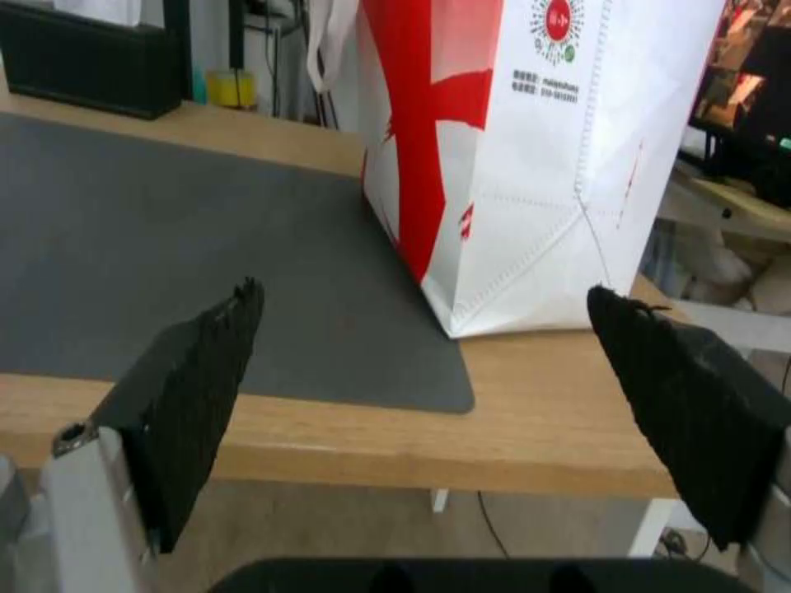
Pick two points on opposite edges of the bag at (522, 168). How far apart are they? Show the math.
Actual size: about 30.6 cm
Endpoints: (363, 168), (671, 168)
Size in pixels = 671 - 363 = 308 px
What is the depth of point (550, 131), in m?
0.318
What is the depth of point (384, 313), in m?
0.400
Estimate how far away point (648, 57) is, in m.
0.322
